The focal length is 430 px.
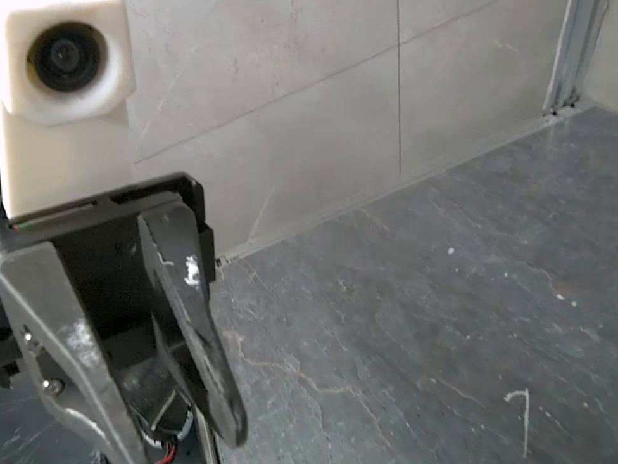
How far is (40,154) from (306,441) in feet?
1.437

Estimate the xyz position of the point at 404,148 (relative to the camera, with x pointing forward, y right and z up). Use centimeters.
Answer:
(82.9, 15.5, 13.2)

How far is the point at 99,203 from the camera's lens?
0.152 m

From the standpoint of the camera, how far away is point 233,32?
1.980 feet

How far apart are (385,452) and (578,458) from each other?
6.50 inches

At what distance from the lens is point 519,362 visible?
1.704ft

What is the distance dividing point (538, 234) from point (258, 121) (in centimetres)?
41.1

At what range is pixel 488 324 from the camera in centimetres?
55.8

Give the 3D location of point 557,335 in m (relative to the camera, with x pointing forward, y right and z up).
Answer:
(0.537, 0.262, -0.111)

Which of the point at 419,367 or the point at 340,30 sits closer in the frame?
the point at 419,367

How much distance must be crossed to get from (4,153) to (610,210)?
2.325 feet

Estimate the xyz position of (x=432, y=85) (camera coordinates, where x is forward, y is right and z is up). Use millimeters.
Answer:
(783, 186, 216)

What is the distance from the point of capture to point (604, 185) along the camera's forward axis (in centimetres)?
69.0

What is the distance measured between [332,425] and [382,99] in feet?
1.612

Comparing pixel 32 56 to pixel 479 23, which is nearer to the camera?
pixel 32 56

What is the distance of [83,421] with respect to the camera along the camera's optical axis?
0.125 m

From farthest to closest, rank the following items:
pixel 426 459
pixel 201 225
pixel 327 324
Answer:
pixel 327 324 > pixel 426 459 > pixel 201 225

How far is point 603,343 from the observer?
1.721 feet

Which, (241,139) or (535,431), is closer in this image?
(535,431)

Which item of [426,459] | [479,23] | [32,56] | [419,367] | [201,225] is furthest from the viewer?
[479,23]

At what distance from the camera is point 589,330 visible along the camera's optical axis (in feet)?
1.764

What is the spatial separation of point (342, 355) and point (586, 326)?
25.8cm

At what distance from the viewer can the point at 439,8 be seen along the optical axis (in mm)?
715
